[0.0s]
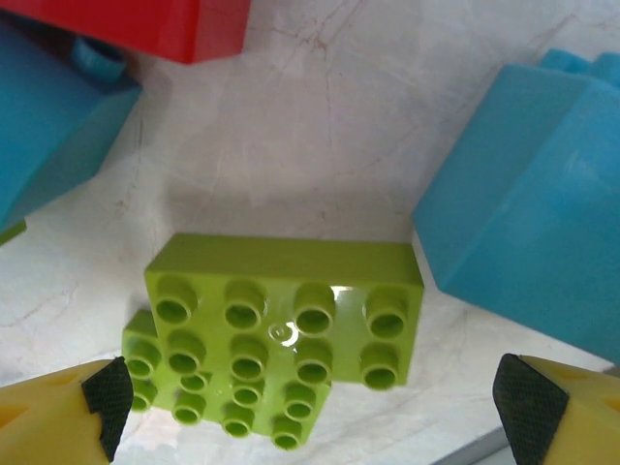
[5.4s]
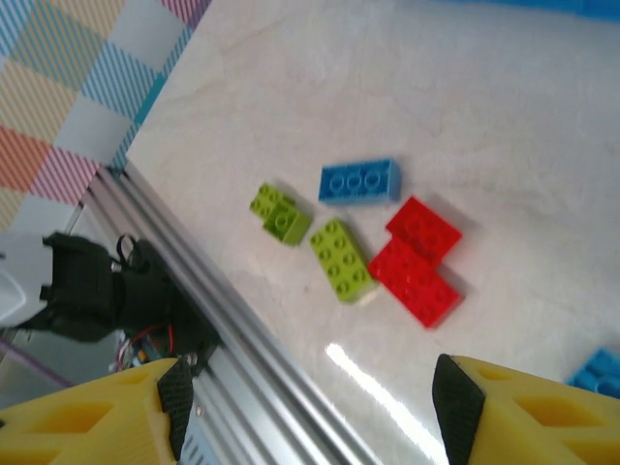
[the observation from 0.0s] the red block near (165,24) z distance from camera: 2in
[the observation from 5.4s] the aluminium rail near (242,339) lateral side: Left
